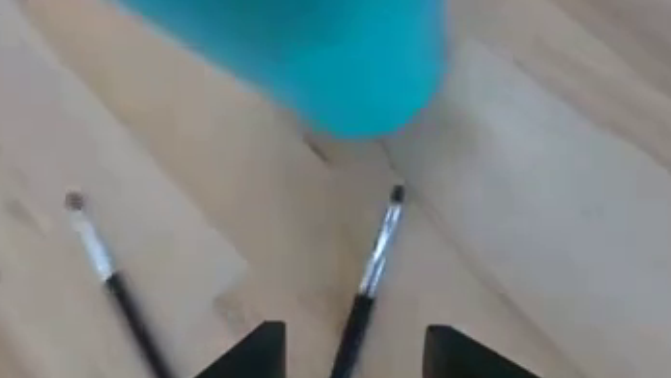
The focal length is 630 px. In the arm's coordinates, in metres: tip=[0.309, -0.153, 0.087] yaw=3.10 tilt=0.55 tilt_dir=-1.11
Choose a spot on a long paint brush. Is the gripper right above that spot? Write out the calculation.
Long paint brush: pixel (344, 361)
Spot straight below the gripper: (416, 333)
Gap right in the picture ≈ -0.023 m
Gap up in the picture ≈ -0.009 m
Picture right, in the arm's axes = (cos(yaw), sin(yaw)) = (cos(3.10), sin(3.10)) = (-0.999, 0.042)
Picture up, in the arm's axes = (-sin(yaw), cos(yaw)) = (-0.042, -0.999)
Move = gap right × picture right + gap up × picture up = -0.023 × (-0.999, 0.042) + (-0.009) × (-0.042, -0.999) = (0.023, 0.008) m
Goal = tip + move = (0.309, -0.153) + (0.023, 0.008) = (0.332, -0.145) m
Distance to move = √(0.023² + 0.008²) = 0.024 m
Lined up (within 0.02 m)? 0.024 ≥ 0.02, so no
